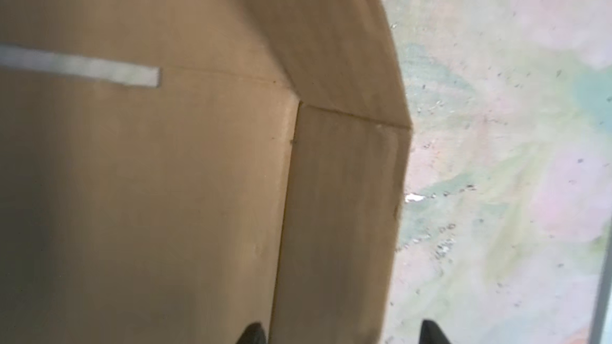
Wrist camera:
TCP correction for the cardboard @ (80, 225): left 9 cm, then up 1 cm
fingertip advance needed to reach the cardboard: 4 cm
